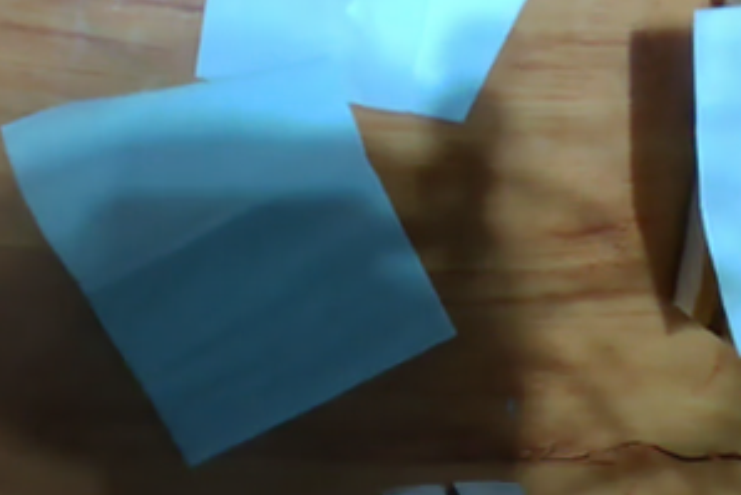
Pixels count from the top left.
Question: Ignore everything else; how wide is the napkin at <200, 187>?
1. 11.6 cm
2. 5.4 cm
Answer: 1. 11.6 cm

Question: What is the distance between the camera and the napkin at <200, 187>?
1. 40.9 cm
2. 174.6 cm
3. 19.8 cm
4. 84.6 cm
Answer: 1. 40.9 cm

